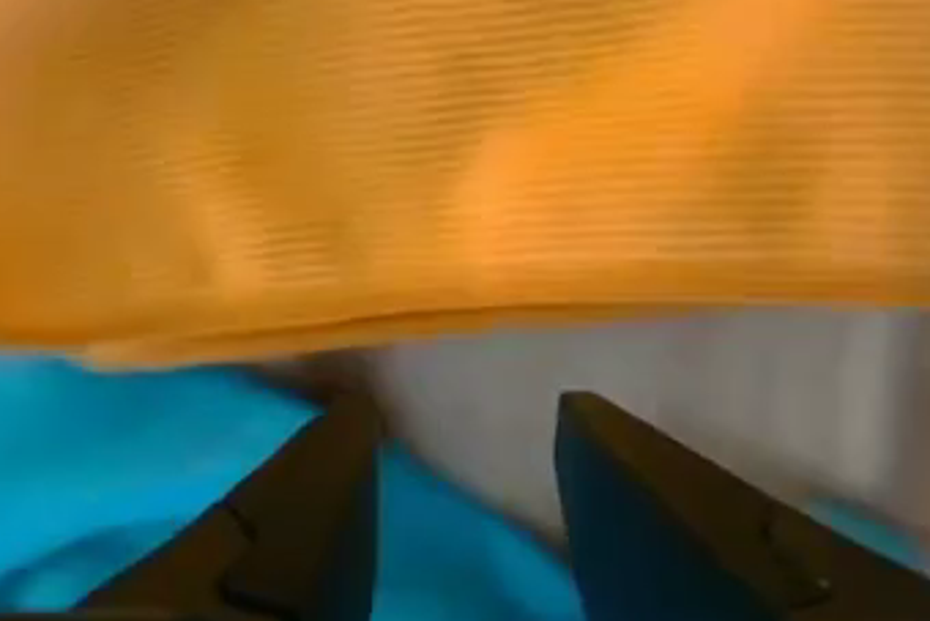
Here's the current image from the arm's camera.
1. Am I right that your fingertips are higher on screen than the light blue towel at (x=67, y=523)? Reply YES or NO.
YES
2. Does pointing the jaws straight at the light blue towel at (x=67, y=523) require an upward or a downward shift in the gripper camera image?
down
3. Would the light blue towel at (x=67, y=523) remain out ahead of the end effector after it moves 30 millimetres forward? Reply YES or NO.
YES
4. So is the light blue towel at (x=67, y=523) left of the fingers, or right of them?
left
